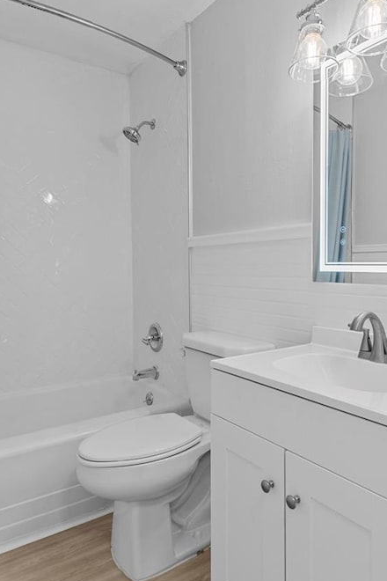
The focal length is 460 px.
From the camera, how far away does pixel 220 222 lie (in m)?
2.12

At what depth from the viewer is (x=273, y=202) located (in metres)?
1.79

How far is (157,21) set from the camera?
2327 millimetres

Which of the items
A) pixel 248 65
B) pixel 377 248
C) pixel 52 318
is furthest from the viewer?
pixel 52 318

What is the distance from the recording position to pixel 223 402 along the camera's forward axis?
52.1 inches

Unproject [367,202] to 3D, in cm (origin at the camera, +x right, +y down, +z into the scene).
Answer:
(56, -28, 143)

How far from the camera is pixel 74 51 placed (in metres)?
2.66

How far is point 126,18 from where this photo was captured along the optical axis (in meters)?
2.30

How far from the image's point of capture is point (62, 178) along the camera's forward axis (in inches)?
110

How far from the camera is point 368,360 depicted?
49.9 inches

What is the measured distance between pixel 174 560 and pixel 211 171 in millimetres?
1640

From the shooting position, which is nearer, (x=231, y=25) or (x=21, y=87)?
(x=231, y=25)

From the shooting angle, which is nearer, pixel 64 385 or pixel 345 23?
pixel 345 23

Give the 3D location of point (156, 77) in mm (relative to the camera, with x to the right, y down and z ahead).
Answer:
(-218, -1256, 2648)

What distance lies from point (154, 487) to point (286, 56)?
165cm

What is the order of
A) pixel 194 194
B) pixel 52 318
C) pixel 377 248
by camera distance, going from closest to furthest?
pixel 377 248 → pixel 194 194 → pixel 52 318

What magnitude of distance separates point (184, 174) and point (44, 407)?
60.8 inches

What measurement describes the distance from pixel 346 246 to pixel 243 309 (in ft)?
2.05

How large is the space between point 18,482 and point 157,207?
155cm

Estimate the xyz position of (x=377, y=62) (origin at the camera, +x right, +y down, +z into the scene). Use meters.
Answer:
(0.57, -0.71, 1.36)

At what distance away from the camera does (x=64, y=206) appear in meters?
2.80

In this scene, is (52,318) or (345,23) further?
(52,318)

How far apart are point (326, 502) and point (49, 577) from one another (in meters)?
1.25
